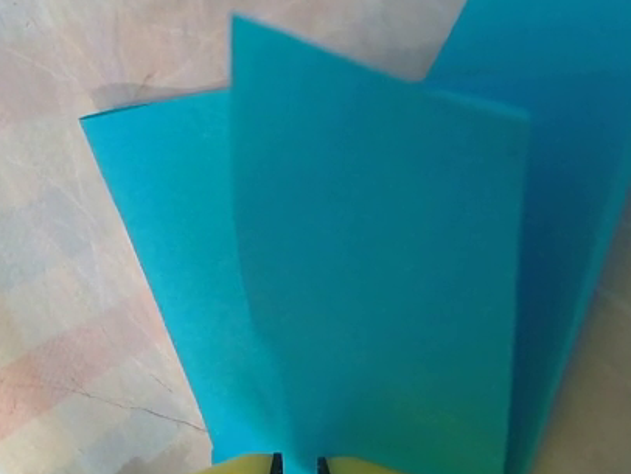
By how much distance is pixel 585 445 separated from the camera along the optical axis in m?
0.061

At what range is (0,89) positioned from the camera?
0.109 m

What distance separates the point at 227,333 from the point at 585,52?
65 mm

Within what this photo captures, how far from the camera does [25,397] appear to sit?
7.74 inches

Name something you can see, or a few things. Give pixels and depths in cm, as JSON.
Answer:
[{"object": "folded turquoise paper", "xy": [379, 299], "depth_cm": 6.9}]

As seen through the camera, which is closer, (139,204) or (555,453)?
(555,453)

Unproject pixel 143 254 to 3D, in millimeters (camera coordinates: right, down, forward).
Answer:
(-28, 3, 99)

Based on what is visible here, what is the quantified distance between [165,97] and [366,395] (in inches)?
1.83

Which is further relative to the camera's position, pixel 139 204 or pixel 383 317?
pixel 139 204

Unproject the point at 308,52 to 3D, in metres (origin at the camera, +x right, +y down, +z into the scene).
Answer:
(-0.001, -0.018, 0.061)

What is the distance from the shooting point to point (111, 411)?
14.7 cm

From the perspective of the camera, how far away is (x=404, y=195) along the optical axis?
0.199ft

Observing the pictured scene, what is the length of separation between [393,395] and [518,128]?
3.8cm

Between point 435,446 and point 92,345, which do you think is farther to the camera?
point 92,345

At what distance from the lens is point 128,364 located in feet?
0.415

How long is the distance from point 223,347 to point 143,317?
0.024 metres

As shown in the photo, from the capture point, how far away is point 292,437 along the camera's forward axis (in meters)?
0.094

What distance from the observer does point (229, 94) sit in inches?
2.76
